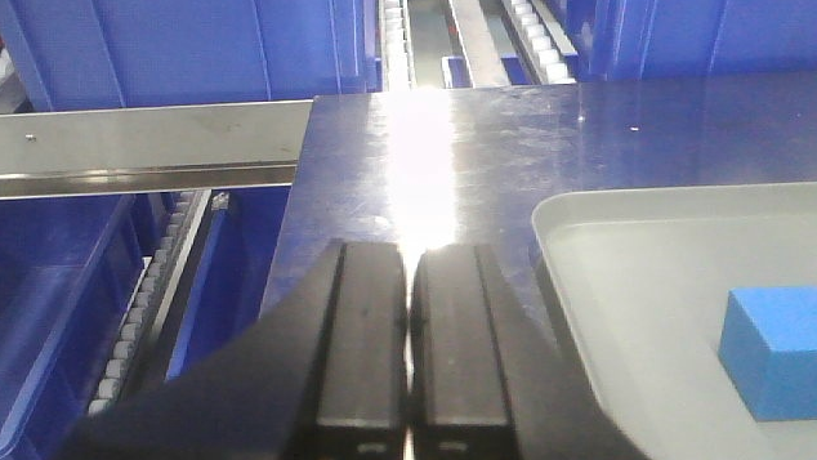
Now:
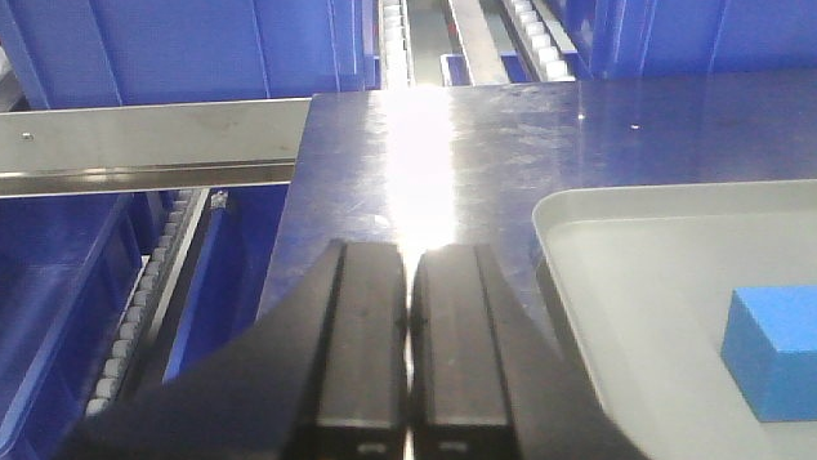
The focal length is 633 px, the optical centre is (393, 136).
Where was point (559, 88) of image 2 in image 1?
[560, 90]
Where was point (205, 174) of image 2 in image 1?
[207, 176]
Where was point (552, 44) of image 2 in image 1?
[552, 46]
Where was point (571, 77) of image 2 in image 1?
[571, 80]
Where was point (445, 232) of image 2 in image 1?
[445, 233]
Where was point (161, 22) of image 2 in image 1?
[164, 25]
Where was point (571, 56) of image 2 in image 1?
[571, 58]
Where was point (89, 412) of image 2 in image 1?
[91, 413]
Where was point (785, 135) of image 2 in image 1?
[784, 138]
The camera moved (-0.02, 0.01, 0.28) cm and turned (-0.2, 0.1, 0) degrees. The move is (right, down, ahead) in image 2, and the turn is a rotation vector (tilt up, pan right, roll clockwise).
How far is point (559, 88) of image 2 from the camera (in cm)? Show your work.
Match in image 1: (560, 90)
Lens distortion: small
With the camera's turn undone = (560, 90) rotated by (0.2, -0.1, 0) degrees = (559, 88)
Parallax in x = 559 - 559 = 0 px, too small to triangulate
Depth: about 57.5 cm
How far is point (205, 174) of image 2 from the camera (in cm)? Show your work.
Match in image 1: (207, 176)
Lens distortion: small
With the camera's turn undone = (207, 176) rotated by (0.2, -0.1, 0) degrees = (206, 174)
Parallax in x = 206 - 205 = 1 px, too small to triangulate
Depth: about 64.0 cm
